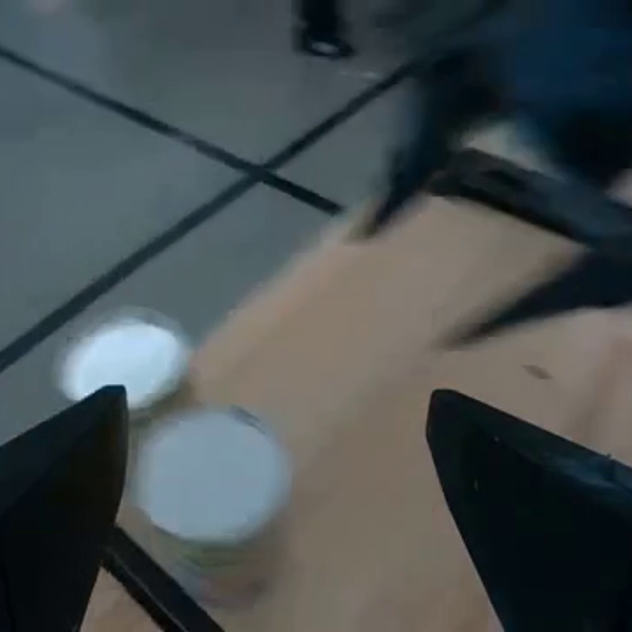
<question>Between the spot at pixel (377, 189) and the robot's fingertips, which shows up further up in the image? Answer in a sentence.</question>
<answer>In the image, the spot at pixel (377, 189) appears further up.</answer>
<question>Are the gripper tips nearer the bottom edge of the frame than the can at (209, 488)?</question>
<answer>No.</answer>
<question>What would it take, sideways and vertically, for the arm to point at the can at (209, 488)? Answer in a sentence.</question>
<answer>Aiming the tool tip at the can at (209, 488) without moving forward requires 2.3 centimetres left and 9.7 centimetres down.</answer>
